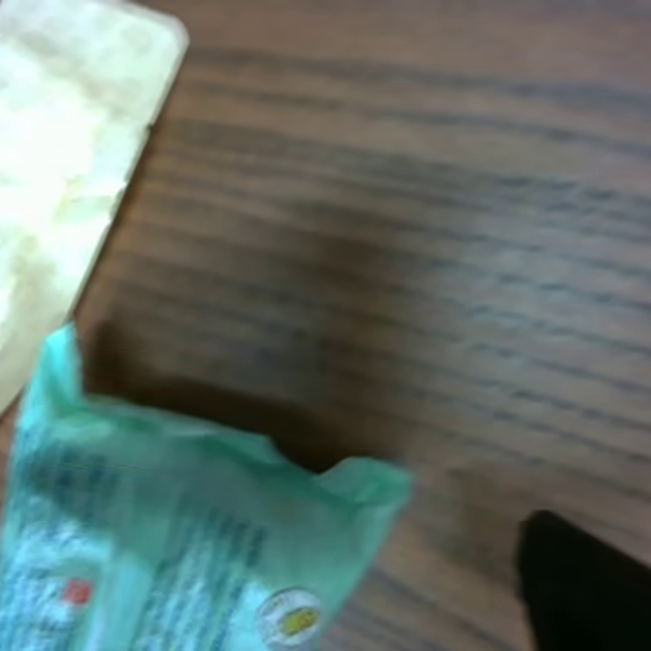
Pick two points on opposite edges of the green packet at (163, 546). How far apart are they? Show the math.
Actual size ≈ 6.7 cm
Edge pixels: (10, 480), (329, 617)
Size in pixels = sqrt((329 - 10)^2 + (617 - 480)^2) = 347 px
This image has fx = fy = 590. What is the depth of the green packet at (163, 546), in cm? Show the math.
Distance from the camera = focal length * actual size / size in pixels = 590 * 6.7 / 347 = 11.4 cm
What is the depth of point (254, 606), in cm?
10.5
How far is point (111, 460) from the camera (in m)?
0.109
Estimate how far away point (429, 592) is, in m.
0.128
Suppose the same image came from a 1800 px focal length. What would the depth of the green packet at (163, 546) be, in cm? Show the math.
Distance from the camera = focal length * actual size / size in pixels = 1800 * 6.7 / 347 = 34.8 cm
